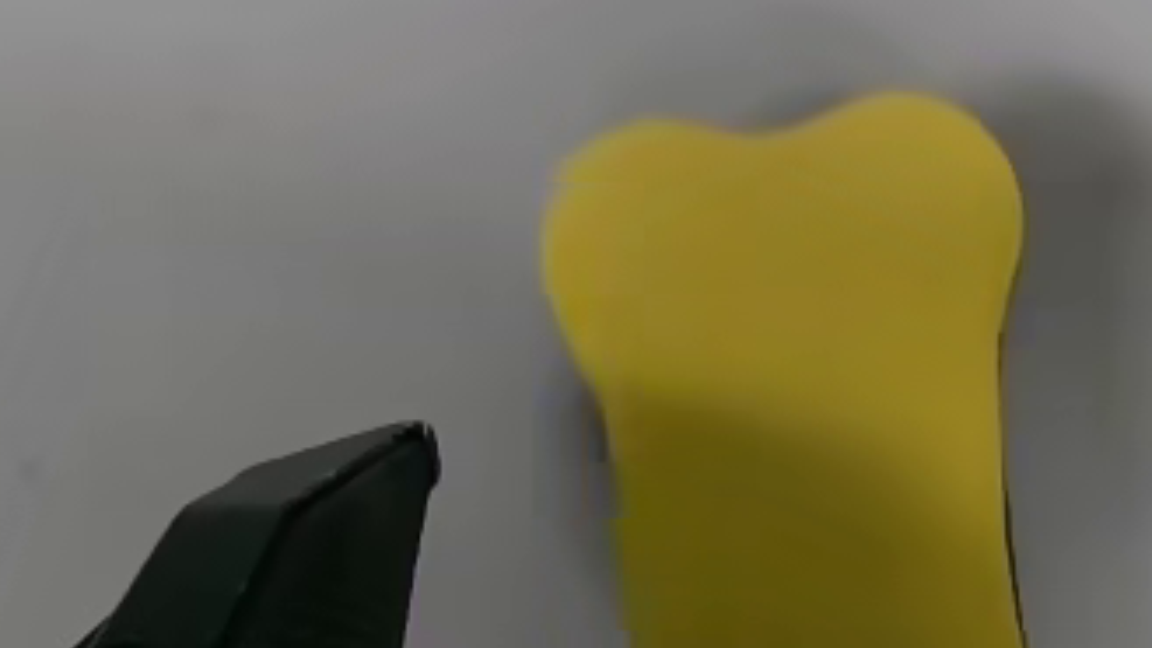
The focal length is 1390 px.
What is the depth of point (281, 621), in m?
0.074
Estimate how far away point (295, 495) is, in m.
0.080
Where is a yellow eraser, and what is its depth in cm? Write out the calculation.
Position in the image: (817, 565)
Endpoints: (625, 598), (1012, 562)
Apparent size = √((1012 − 625)² + (598 − 562)²) = 389 px
Actual size ≈ 3.0 cm
Distance = focal length × actual size ÷ apparent size = 1390 × 3.0 ÷ 389 = 10.7 cm
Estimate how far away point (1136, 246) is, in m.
0.122
